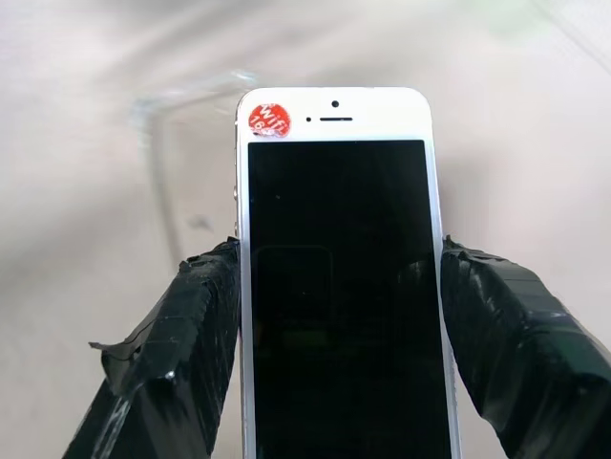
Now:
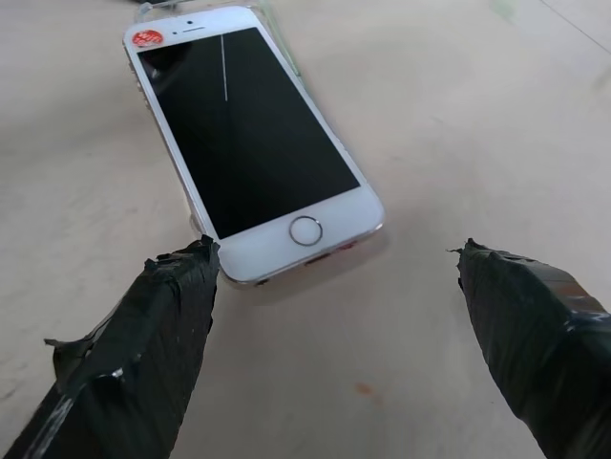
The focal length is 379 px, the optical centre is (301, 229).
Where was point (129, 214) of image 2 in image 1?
hidden
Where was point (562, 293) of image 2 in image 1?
on the gripper
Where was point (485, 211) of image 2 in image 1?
hidden
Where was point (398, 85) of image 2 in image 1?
hidden
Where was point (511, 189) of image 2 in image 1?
hidden
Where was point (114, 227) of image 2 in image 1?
hidden
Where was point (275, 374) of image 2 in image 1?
out of view
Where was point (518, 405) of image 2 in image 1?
on the gripper
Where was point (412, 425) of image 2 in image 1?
out of view
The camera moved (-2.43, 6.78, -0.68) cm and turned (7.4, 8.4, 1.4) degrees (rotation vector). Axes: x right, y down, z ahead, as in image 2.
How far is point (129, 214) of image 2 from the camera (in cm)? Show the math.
In image 1: hidden, so can't triangulate
Estimated depth ≈ 13.1 cm
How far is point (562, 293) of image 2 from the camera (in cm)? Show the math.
In image 1: it moves with the camera, so can't triangulate
Estimated depth ≈ 6.6 cm
